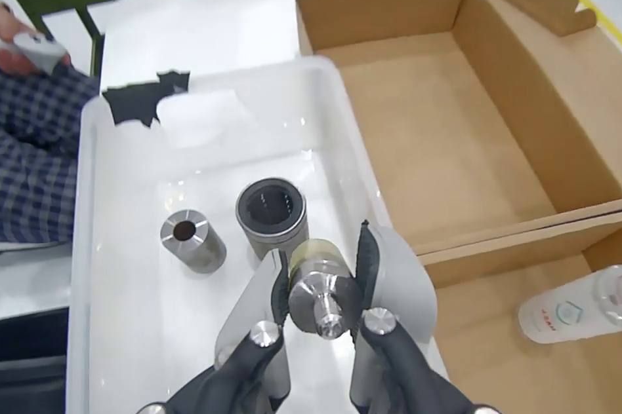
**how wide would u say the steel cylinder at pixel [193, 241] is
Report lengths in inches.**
1.4 inches.

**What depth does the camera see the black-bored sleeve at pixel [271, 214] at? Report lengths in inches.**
10.4 inches.

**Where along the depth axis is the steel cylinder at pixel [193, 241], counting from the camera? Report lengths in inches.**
9.4 inches.

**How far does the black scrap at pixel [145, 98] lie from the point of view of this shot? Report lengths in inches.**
9.4 inches.

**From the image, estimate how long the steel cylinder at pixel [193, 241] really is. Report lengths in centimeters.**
5.8 centimeters.

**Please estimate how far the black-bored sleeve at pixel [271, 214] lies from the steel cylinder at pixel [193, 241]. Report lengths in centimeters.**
6.4 centimeters.

